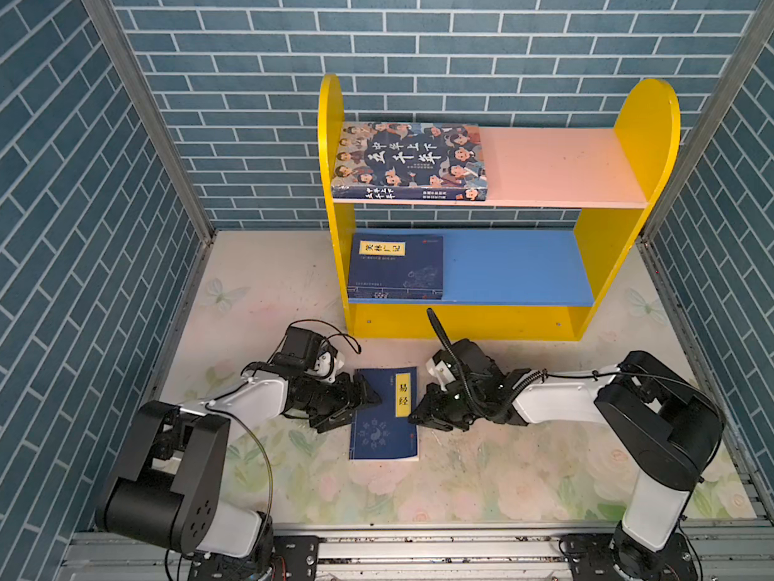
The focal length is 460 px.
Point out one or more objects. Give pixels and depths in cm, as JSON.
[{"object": "colourful cartoon history book", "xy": [375, 161], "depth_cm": 73.6}]
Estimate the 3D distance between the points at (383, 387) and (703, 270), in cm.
76.6
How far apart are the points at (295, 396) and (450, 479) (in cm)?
34.0
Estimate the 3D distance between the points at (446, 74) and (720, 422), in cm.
77.1
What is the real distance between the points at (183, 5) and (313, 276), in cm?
61.2
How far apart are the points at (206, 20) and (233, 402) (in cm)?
73.7
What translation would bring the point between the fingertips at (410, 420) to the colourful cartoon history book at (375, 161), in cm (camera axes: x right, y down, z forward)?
-5.6, -46.3, -15.9
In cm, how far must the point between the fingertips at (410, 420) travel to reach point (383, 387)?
9.6
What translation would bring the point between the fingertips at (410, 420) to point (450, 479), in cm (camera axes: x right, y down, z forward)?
7.2, 8.9, -5.6
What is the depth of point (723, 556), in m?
0.766
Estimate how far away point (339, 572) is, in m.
0.744
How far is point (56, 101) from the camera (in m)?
0.748
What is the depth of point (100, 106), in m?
0.866
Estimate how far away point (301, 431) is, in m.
0.896
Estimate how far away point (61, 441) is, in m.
0.751
